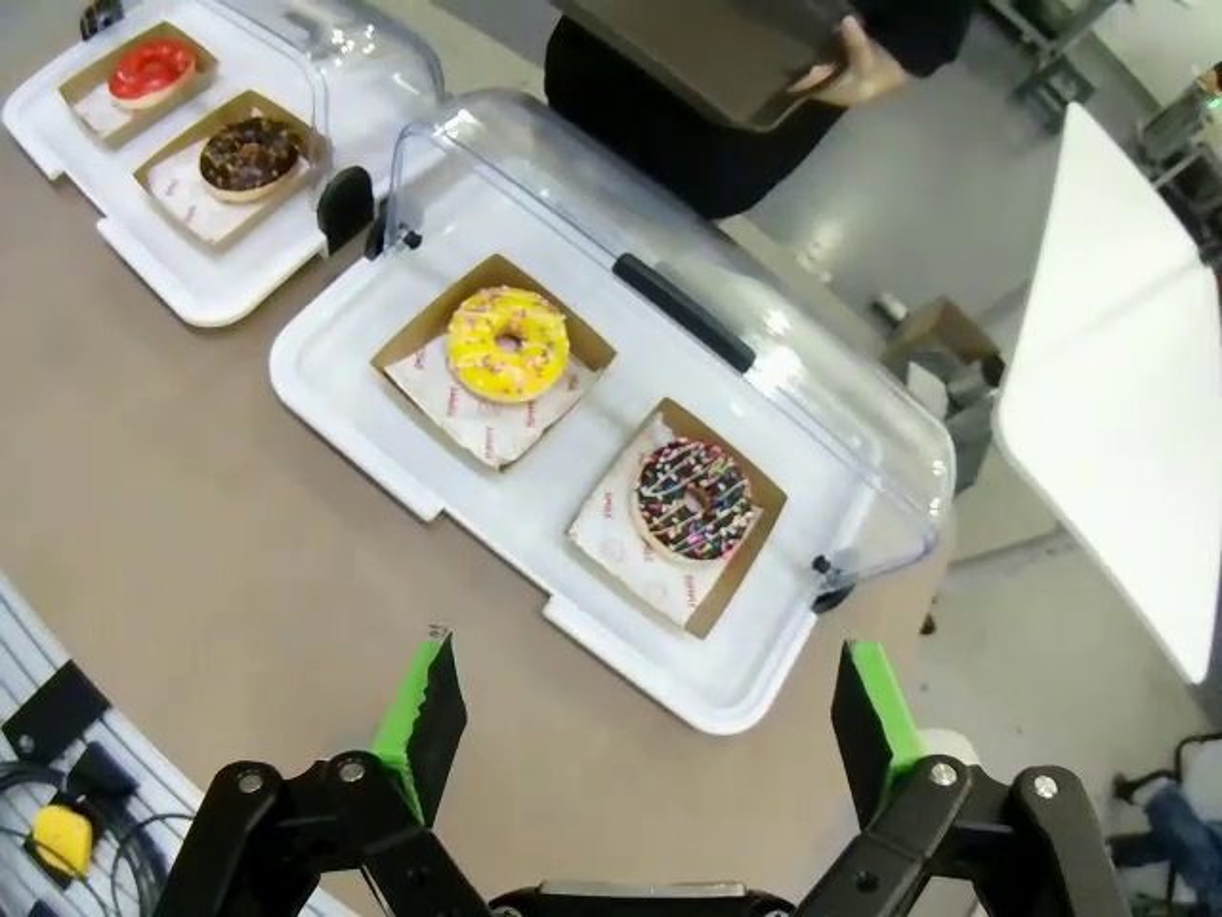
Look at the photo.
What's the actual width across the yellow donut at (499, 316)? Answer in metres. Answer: 0.091 m
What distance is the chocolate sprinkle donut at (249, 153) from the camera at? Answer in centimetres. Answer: 50.3 cm
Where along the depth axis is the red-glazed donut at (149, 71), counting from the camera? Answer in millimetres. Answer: 494 mm
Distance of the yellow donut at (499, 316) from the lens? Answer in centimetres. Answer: 51.7 cm
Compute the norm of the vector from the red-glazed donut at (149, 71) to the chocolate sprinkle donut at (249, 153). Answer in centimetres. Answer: 18.2 cm
